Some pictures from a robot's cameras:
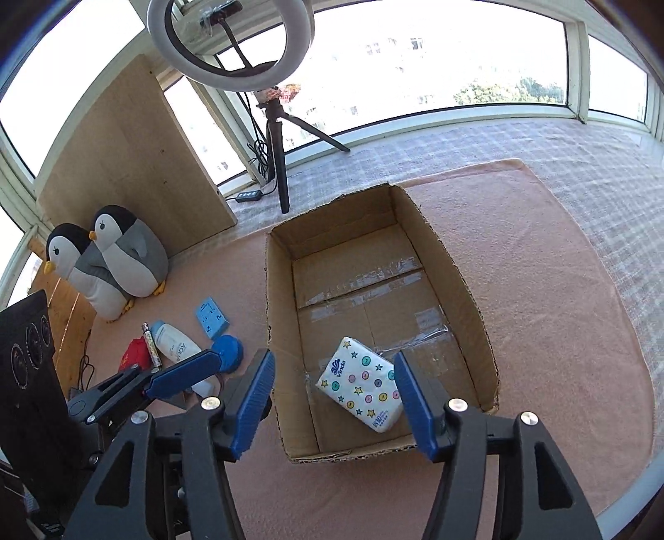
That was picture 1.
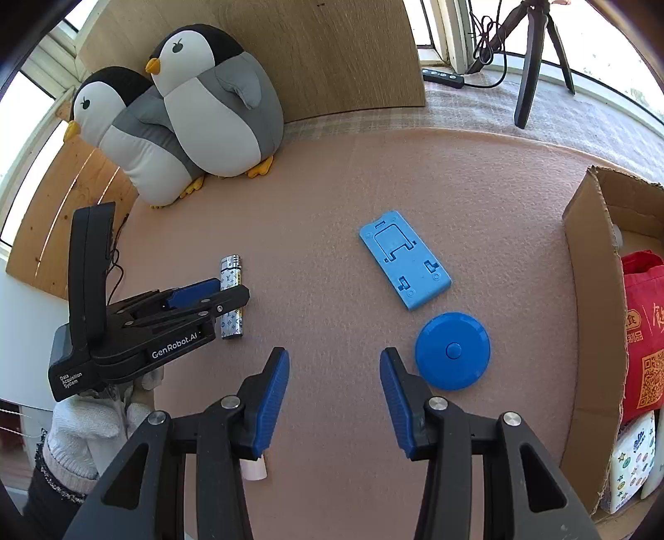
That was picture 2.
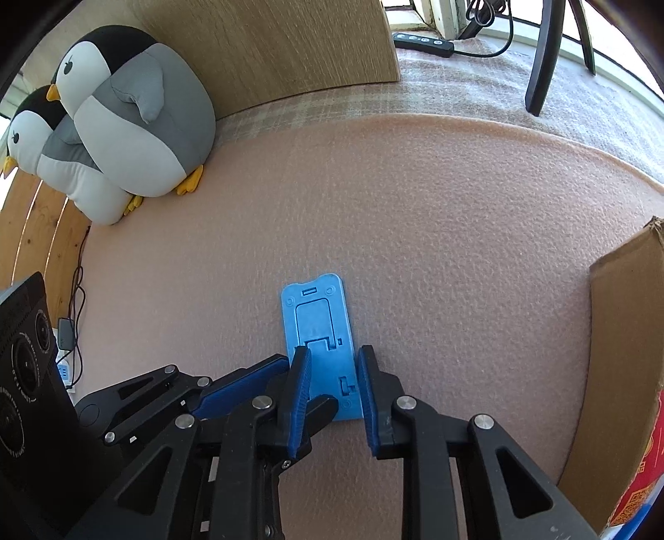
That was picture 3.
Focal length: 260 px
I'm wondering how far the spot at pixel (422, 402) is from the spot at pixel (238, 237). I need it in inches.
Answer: 6.1 in
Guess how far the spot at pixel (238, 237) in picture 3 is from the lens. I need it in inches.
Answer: 6.7 in
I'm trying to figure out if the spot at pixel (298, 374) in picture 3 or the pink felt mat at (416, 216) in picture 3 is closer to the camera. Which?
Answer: the spot at pixel (298, 374) in picture 3
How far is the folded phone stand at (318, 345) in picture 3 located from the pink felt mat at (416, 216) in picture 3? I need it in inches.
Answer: 3.4 in
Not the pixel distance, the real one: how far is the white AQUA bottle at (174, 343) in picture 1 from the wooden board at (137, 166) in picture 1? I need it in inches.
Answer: 13.6 in
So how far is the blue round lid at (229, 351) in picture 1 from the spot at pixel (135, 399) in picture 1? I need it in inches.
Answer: 6.8 in
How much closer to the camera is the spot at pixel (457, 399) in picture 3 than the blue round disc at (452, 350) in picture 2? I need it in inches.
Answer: 1.4 in
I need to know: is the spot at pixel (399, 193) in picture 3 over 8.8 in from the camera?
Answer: no
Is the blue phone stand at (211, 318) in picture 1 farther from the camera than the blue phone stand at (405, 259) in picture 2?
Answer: yes
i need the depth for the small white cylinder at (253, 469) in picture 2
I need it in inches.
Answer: 6.2 in
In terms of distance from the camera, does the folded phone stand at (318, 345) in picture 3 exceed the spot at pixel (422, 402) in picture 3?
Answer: yes
